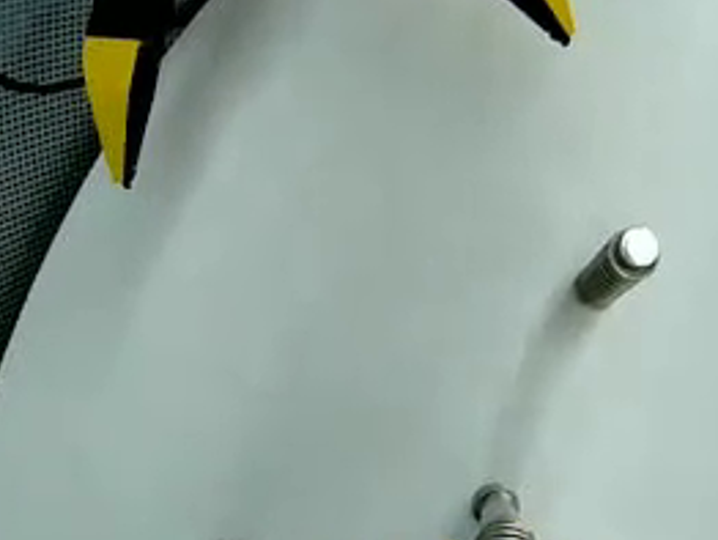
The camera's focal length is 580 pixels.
> What's the camera depth reading for point column 417, row 198?
Options: 58 mm | 29 mm | 115 mm | 227 mm
227 mm
> What's the camera depth reading for point column 308, row 404?
Options: 215 mm | 401 mm | 744 mm
215 mm
> What's the camera depth reading for point column 201, row 124?
Options: 252 mm | 159 mm
252 mm
